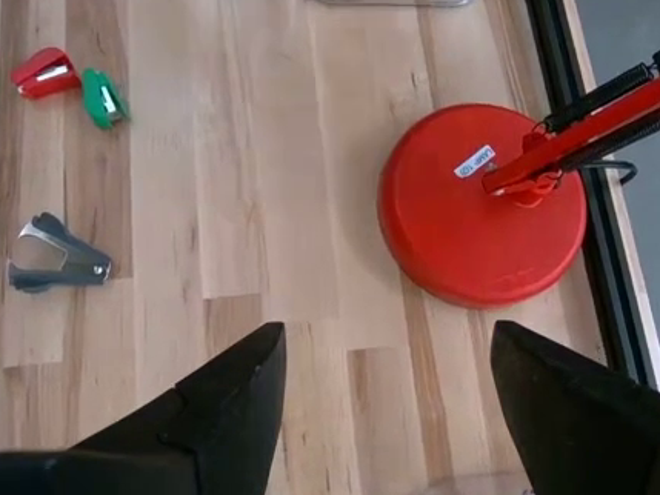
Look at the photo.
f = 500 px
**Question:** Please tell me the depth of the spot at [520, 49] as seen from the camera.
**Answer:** 39.9 centimetres

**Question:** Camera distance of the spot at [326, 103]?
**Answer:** 37.5 centimetres

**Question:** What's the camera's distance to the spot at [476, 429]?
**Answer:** 32.6 centimetres

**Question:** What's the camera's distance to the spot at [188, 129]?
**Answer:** 36.0 centimetres

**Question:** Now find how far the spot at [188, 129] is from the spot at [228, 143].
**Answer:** 3.0 centimetres

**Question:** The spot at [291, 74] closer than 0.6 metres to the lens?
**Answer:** yes

